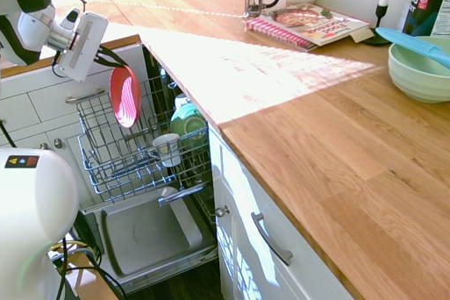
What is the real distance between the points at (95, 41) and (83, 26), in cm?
4.9
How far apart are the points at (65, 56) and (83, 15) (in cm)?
12.4
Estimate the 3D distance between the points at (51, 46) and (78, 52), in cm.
7.1
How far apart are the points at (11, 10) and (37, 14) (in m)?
0.161
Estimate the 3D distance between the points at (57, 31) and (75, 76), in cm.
12.9
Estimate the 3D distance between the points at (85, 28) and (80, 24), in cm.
2.1
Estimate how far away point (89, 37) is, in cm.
96.8
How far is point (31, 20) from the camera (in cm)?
80.1
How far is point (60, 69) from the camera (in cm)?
95.6
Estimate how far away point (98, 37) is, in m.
0.977
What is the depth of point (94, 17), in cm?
96.1
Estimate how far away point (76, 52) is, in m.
0.965
